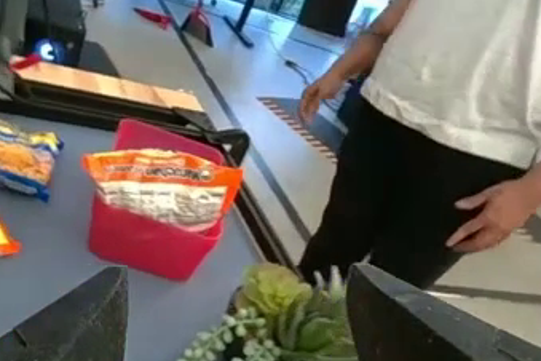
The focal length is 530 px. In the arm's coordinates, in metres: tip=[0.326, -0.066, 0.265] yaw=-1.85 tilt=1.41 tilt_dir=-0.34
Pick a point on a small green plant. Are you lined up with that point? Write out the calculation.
Small green plant: pixel (284, 326)
Going straight down, the gripper lands: below the picture
Gap right in the picture: about 0.125 m
Gap up in the picture: about 0.207 m
Picture right, in the arm's axes = (cos(yaw), sin(yaw)) = (cos(-1.85), sin(-1.85)) = (-0.276, -0.961)
Picture up, in the arm's axes = (-sin(yaw), cos(yaw)) = (0.961, -0.276)
Move = gap right * picture right + gap up * picture up = 0.125 * (-0.276, -0.961) + 0.207 * (0.961, -0.276) = (0.164, -0.177) m
Goal = tip + move = (0.326, -0.066) + (0.164, -0.177) = (0.490, -0.243) m
Length of the move = sqrt(0.164^2 + (-0.177)^2) = 0.241 m
Lined up (within 0.02 m)? 0.241 >= 0.02, so no
